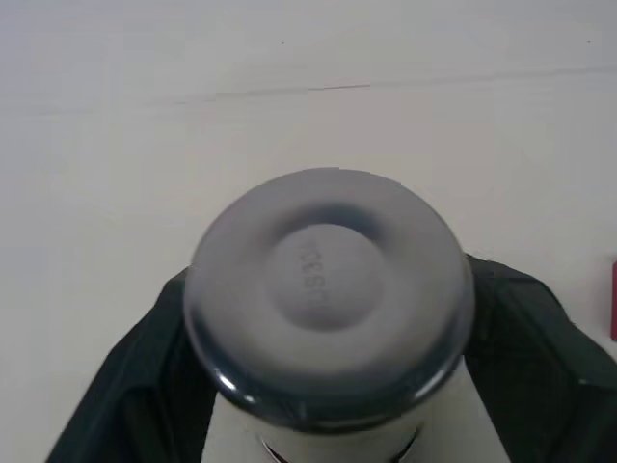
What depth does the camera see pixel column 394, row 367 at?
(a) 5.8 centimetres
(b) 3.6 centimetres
(a) 5.8 centimetres
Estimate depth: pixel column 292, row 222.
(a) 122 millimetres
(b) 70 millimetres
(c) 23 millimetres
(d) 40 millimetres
(b) 70 millimetres
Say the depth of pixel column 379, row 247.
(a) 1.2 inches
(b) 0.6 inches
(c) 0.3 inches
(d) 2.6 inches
(d) 2.6 inches
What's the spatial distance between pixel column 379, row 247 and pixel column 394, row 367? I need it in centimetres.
2.0 centimetres
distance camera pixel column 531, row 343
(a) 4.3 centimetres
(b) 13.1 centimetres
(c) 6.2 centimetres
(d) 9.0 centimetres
(c) 6.2 centimetres
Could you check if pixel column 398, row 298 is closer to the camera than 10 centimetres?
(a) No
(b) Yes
(b) Yes
